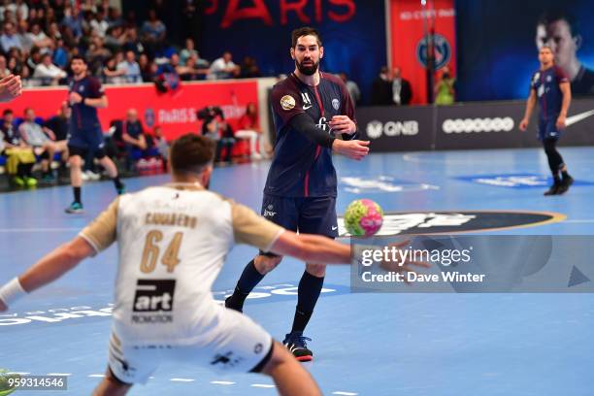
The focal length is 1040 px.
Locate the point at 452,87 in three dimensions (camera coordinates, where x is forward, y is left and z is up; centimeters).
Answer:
(2958, -443, 313)

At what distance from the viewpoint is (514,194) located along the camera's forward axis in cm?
1570

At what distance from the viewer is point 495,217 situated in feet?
42.6

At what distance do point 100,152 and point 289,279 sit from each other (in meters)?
7.01

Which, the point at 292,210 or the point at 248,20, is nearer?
the point at 292,210

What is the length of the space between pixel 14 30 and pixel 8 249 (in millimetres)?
12916

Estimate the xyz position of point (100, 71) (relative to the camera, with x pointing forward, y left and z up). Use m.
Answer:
(23.86, 4.51, 2.90)

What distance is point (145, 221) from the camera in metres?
4.43

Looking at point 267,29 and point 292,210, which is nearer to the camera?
point 292,210

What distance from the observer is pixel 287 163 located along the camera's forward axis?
7.34 m

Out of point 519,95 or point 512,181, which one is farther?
point 519,95

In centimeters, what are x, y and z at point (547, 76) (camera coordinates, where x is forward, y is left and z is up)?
(1566, -378, 183)

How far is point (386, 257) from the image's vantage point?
459cm

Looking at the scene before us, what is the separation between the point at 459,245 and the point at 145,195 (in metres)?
6.84

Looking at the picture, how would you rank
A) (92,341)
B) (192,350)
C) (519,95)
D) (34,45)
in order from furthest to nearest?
(519,95) → (34,45) → (92,341) → (192,350)

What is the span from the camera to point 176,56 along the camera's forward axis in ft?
86.5

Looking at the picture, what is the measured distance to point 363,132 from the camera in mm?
26094

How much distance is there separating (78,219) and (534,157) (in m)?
11.3

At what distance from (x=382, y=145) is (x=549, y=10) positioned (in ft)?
25.1

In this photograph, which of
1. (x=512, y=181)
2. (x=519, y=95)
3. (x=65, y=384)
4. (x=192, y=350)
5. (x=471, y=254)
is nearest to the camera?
(x=192, y=350)

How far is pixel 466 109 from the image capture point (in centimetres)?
2545

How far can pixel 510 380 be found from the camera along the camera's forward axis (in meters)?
6.16

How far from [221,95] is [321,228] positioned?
19467 mm
